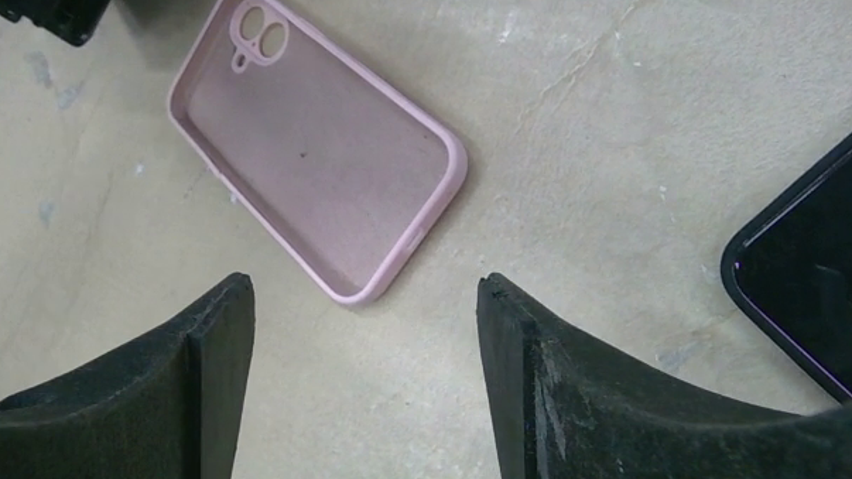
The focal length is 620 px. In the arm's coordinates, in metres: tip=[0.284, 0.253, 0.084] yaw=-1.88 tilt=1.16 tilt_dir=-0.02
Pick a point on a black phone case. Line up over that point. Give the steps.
Black phone case: at (824, 170)
Spot straight below the gripper: (484, 300)
Gap right in the picture ≈ 0.099 m
Gap up in the picture ≈ 0.029 m
Picture right, in the arm's axes = (cos(yaw), sin(yaw)) = (cos(-1.88), sin(-1.88)) = (-0.304, -0.953)
Picture up, in the arm's axes = (-sin(yaw), cos(yaw)) = (0.953, -0.304)
Move = gap right × picture right + gap up × picture up = 0.099 × (-0.304, -0.953) + 0.029 × (0.953, -0.304) = (-0.002, -0.103) m
New position = tip + move = (0.284, 0.253) + (-0.002, -0.103) = (0.282, 0.150) m
Distance to move = √((-0.002)² + (-0.103)²) = 0.103 m
Lined up to begin with (within 0.02 m)? 0.103 ≥ 0.02, so no
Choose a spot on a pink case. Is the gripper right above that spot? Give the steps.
Pink case: at (341, 164)
Spot straight below the gripper: (484, 300)
Gap right in the picture ≈ -0.058 m
Gap up in the picture ≈ 0.056 m
Picture right, in the arm's axes = (cos(yaw), sin(yaw)) = (cos(-1.88), sin(-1.88)) = (-0.304, -0.953)
Picture up, in the arm's axes = (-sin(yaw), cos(yaw)) = (0.953, -0.304)
Move = gap right × picture right + gap up × picture up = -0.058 × (-0.304, -0.953) + 0.056 × (0.953, -0.304) = (0.071, 0.038) m
New position = tip + move = (0.284, 0.253) + (0.071, 0.038) = (0.355, 0.291) m
Distance to move = √(0.071² + 0.038²) = 0.081 m
Lined up (within 0.02 m)? 0.081 ≥ 0.02, so no
